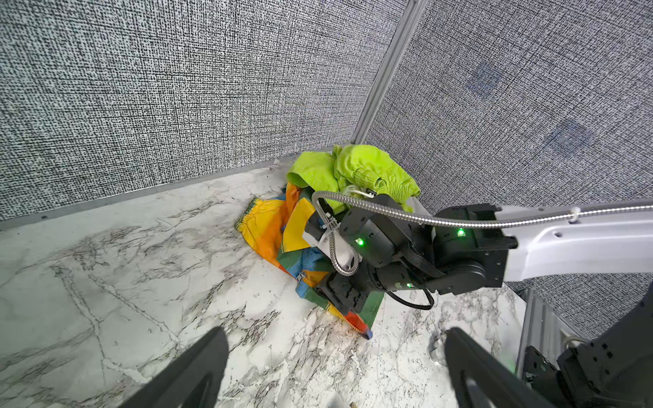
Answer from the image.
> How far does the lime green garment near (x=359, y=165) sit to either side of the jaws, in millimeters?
right by 56
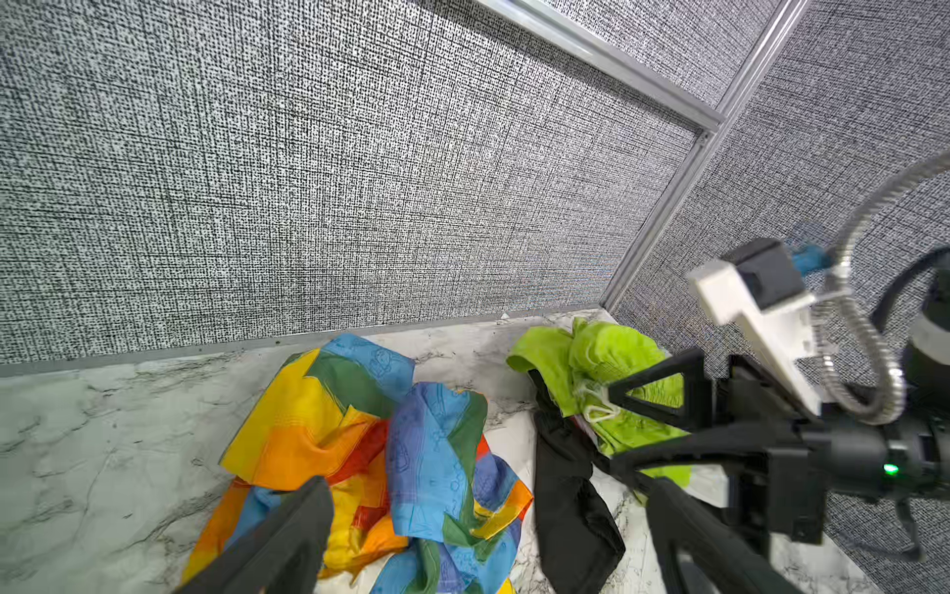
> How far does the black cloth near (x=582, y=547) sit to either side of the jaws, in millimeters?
right by 122
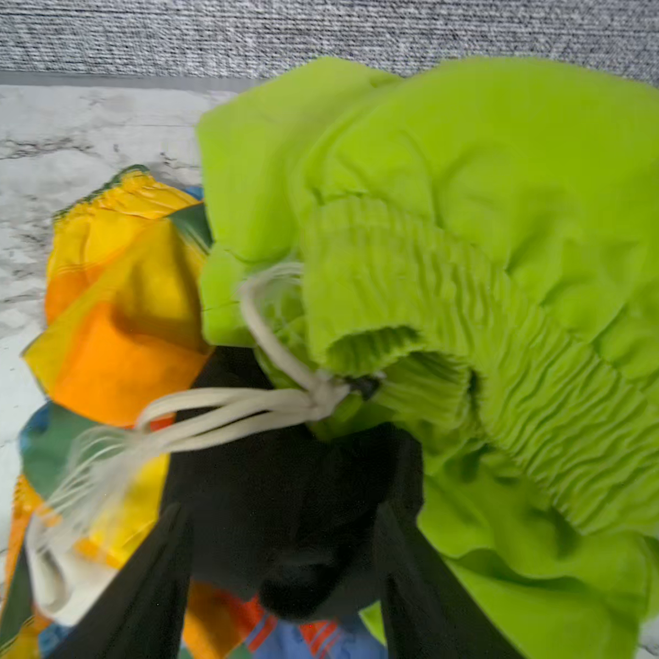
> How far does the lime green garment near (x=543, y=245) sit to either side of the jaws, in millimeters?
right by 84
